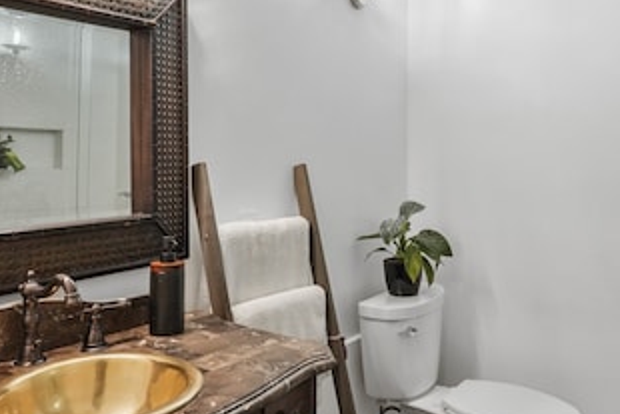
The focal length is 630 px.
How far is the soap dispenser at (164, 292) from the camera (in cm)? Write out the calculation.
Opposite edges: (166, 235), (166, 337)
Real span ≈ 23.4 cm
Span in the image = 337 − 235 = 102 px
Depth = focal length × real span / span in the image = 630 × 23.4 / 102 = 144.5 cm
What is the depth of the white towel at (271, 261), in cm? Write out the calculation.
Opposite edges: (224, 265), (310, 253)
Real span ≈ 25.1 cm
Span in the image = √((310 − 224)² + (265 − 253)²) = 87 px
Depth = focal length × real span / span in the image = 630 × 25.1 / 87 = 181.8 cm
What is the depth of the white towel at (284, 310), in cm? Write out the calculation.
Opposite edges: (232, 315), (326, 313)
Real span ≈ 26.9 cm
Span in the image = √((326 − 232)² + (315 − 313)²) = 94 px
Depth = focal length × real span / span in the image = 630 × 26.9 / 94 = 180.3 cm
